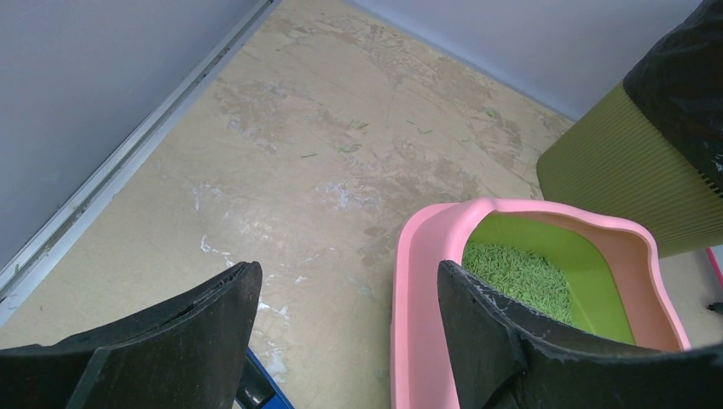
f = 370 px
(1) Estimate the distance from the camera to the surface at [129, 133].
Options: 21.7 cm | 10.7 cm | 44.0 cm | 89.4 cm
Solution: 44.0 cm
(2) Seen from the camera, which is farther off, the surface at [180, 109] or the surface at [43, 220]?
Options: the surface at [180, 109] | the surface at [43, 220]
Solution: the surface at [180, 109]
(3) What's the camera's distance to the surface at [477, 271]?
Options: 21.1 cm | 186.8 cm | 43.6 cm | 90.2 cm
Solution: 43.6 cm
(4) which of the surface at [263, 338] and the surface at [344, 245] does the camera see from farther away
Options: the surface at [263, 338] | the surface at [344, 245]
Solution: the surface at [344, 245]
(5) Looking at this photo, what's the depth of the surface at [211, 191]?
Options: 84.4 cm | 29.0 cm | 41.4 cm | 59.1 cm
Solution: 41.4 cm
